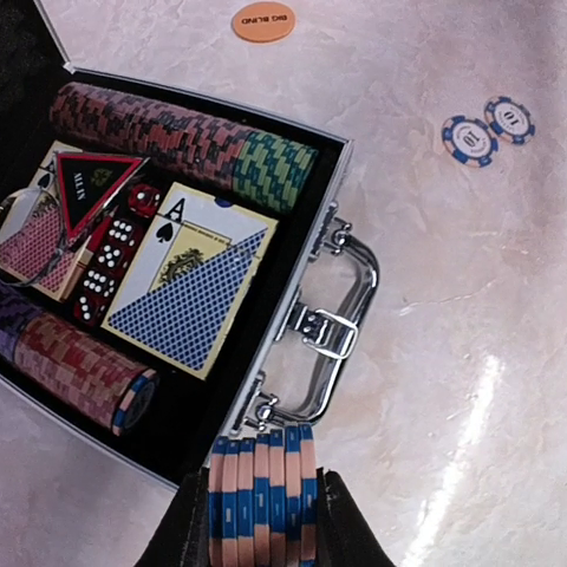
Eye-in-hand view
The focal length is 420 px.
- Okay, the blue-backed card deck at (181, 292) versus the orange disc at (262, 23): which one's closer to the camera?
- It's the blue-backed card deck.
